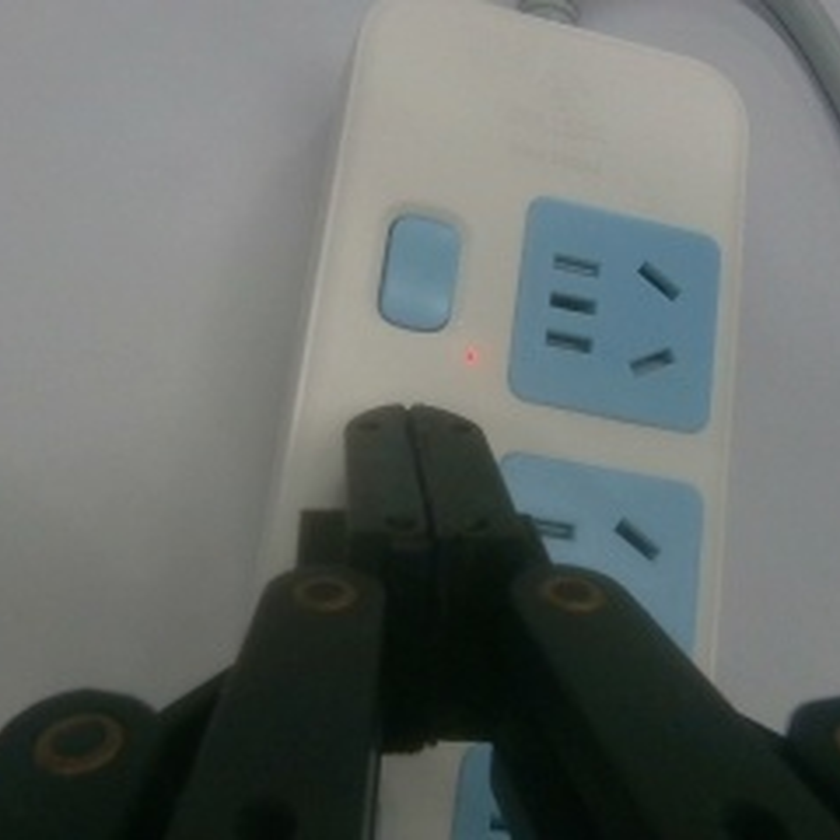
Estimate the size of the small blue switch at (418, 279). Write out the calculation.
Physical span: about 1.8 cm
Opposite edges: (411, 326), (429, 219)
Span in pixels = sqrt((429 - 411)^2 + (326 - 219)^2) = 109 px
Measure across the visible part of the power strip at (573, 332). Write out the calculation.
Physical span: about 7.0 cm
Opposite edges: (314, 284), (734, 362)
Span in pixels = sqrt((734 - 314)^2 + (362 - 284)^2) = 427 px
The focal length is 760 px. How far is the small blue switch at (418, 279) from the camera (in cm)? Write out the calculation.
Depth = focal length * physical span / span in pixels = 760 * 1.8 / 109 = 12.6 cm
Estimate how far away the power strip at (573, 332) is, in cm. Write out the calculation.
Depth = focal length * physical span / span in pixels = 760 * 7.0 / 427 = 12.5 cm
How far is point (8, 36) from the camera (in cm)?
14.4
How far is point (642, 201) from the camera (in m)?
0.13
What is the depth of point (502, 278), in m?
0.12
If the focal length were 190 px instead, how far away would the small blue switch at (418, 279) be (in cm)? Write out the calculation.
Depth = focal length * physical span / span in pixels = 190 * 1.8 / 109 = 3.1 cm
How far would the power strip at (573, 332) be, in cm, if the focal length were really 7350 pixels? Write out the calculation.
Depth = focal length * physical span / span in pixels = 7350 * 7.0 / 427 = 120.5 cm
